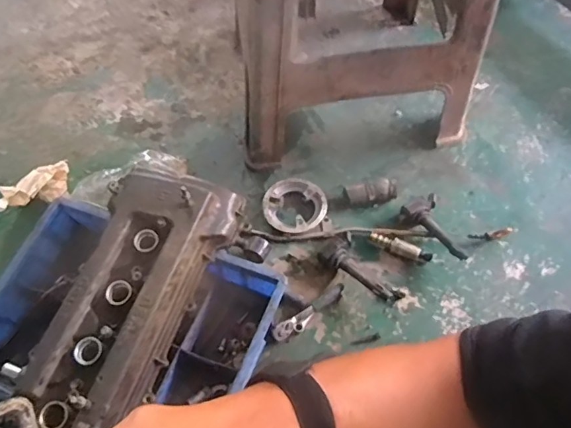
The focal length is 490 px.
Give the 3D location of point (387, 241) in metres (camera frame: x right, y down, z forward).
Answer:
(0.182, 0.049, 0.885)

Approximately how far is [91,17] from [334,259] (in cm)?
93.8

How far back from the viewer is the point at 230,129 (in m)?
1.01

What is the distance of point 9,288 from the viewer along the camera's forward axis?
2.651ft

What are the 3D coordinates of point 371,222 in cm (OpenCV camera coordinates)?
(16.1, 1.6, 93.3)

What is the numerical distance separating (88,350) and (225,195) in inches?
11.76

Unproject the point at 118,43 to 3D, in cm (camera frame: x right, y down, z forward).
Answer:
(-41.5, -42.2, 118.4)

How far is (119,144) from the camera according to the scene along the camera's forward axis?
1022 mm

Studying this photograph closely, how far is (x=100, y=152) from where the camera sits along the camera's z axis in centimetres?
101.7

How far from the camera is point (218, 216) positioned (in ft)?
2.50

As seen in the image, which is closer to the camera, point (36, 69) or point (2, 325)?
point (2, 325)

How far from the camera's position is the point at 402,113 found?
1062 mm

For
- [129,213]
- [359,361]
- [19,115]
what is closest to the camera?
[359,361]

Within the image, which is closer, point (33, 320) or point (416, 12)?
point (33, 320)

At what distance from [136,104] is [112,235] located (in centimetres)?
44.5

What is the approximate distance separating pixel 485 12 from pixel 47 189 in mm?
846

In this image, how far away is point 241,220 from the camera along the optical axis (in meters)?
0.80

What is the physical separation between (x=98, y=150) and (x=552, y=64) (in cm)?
101.5

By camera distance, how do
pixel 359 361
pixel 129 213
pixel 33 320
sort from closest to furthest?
pixel 359 361
pixel 129 213
pixel 33 320

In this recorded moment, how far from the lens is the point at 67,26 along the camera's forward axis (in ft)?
4.11

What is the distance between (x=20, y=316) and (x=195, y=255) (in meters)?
0.34

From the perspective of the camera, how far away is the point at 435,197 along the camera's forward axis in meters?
0.91

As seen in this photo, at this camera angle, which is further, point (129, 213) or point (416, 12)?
point (416, 12)
